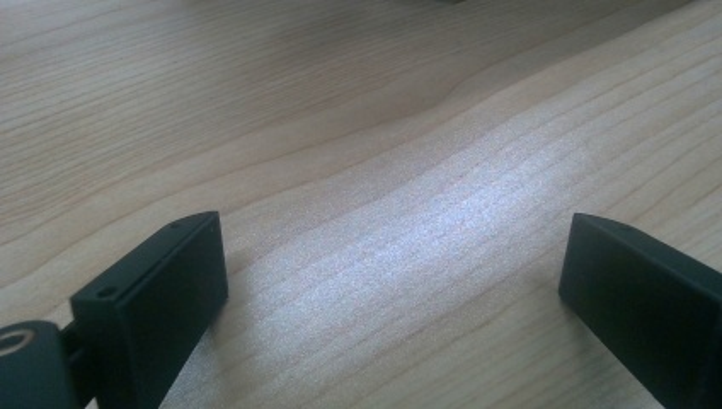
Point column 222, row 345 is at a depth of 10.7 cm.
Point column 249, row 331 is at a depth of 12.1 cm.
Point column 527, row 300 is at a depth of 13.2 cm.
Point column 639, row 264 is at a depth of 7.6 cm.
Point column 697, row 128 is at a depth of 17.0 cm.
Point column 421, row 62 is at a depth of 19.4 cm.
